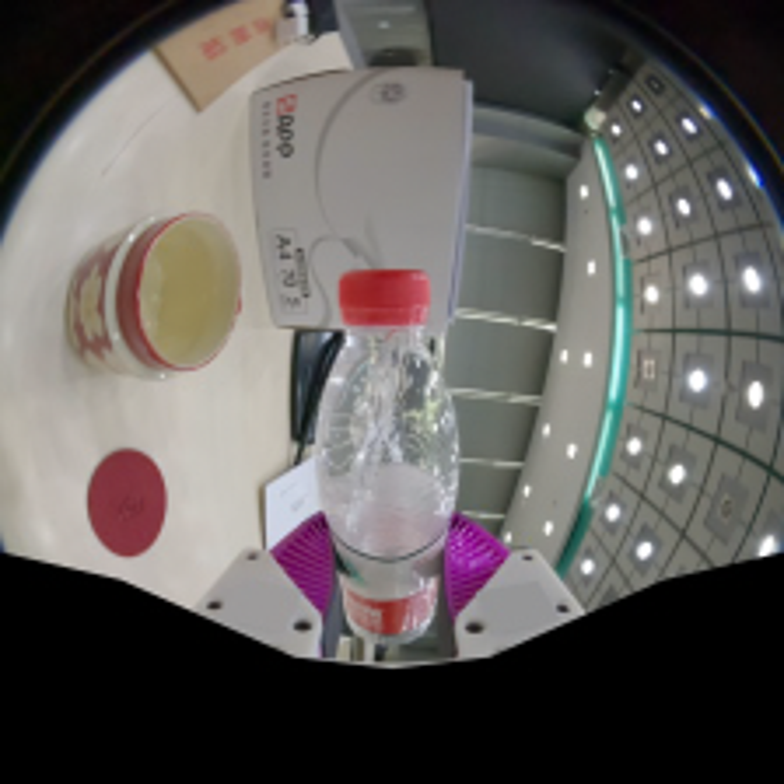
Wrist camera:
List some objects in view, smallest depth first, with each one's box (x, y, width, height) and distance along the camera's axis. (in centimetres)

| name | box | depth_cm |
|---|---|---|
| white paper box | [252, 66, 220, 270] | 23.0 |
| white paper card | [266, 458, 56, 92] | 45.3 |

